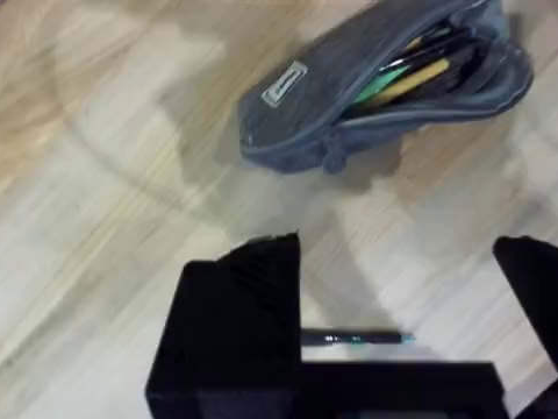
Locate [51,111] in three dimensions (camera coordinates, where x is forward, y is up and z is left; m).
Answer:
(0.342, 0.077, 0.177)

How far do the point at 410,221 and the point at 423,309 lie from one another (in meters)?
0.102

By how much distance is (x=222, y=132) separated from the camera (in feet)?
1.192

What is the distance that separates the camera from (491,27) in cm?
33.7

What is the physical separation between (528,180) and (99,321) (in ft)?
1.435

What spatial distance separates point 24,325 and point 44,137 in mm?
170

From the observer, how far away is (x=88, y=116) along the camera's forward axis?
0.346 meters

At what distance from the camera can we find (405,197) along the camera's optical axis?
402 millimetres

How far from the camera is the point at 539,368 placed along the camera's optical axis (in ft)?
1.609

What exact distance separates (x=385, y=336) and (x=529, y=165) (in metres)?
0.227

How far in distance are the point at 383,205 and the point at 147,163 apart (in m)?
0.217

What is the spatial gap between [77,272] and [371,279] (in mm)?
274

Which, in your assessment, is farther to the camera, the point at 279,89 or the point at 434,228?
the point at 434,228

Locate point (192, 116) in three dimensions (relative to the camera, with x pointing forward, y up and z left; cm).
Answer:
(35.6, 7.7, 7.1)

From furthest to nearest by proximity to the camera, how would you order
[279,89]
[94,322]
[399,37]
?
[94,322] > [279,89] > [399,37]

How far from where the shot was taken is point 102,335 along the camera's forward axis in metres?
0.401

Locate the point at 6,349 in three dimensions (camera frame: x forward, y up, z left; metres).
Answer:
(0.392, -0.126, 0.244)

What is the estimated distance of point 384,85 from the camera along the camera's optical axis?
33.3cm

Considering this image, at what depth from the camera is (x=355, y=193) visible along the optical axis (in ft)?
1.296

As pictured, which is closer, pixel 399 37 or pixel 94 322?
pixel 399 37

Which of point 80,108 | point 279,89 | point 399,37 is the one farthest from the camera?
point 80,108

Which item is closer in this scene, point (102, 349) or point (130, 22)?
point (130, 22)

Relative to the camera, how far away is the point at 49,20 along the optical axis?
1.064ft
